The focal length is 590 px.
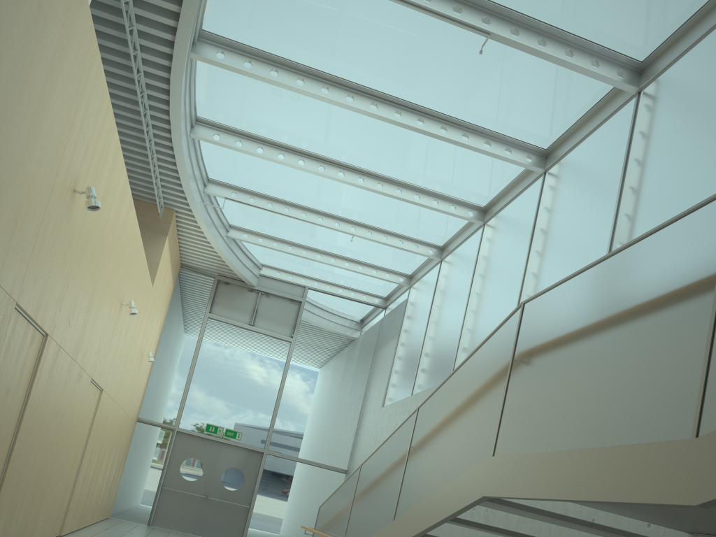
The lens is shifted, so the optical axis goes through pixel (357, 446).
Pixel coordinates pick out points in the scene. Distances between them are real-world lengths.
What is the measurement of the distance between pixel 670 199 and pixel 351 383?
926cm

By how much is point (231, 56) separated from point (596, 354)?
605cm

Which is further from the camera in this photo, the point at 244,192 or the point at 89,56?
the point at 244,192

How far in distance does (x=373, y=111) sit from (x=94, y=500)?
7.16 meters

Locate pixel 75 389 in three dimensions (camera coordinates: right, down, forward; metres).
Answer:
(-3.11, -0.62, 6.53)

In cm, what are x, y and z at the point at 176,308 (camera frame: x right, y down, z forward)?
(-396, -302, 1297)

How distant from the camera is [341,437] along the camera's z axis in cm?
1377

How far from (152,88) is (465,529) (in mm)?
6365

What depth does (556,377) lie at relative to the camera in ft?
10.3

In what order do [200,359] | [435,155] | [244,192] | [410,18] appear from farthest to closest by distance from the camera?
[200,359] > [244,192] > [435,155] > [410,18]

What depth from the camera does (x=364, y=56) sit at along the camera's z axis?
6.46 meters

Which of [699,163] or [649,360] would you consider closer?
[649,360]

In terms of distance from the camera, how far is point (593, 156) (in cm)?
656

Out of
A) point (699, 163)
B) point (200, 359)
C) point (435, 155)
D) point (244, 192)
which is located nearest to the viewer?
point (699, 163)

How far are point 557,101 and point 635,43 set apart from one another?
104 cm

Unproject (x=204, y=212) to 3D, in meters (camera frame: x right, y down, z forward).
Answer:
(-2.64, -4.02, 10.21)

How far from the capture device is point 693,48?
5.34 m

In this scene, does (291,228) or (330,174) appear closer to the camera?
(330,174)

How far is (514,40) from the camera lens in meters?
5.63

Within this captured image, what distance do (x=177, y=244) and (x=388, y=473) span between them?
838 centimetres

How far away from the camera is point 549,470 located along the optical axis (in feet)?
9.65

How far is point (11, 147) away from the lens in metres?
3.49

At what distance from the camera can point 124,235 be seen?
22.7ft
